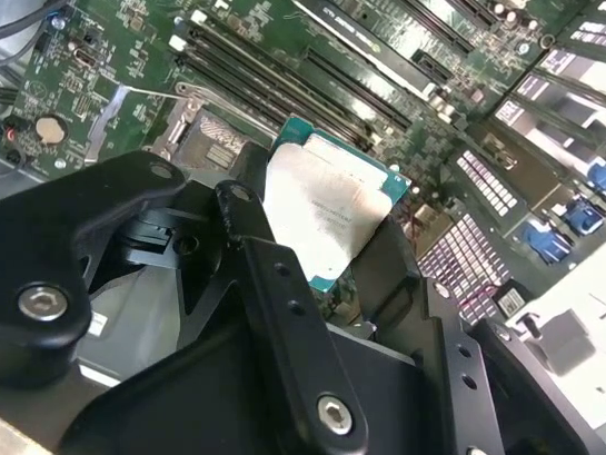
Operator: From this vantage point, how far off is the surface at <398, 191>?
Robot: 14 cm
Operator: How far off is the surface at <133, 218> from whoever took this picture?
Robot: 10 cm
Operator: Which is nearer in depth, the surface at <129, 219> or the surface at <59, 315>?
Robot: the surface at <59, 315>
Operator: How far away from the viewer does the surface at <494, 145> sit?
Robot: 27 cm
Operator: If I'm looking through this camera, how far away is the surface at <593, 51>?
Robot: 26 cm
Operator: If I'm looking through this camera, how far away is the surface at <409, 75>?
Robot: 24 cm
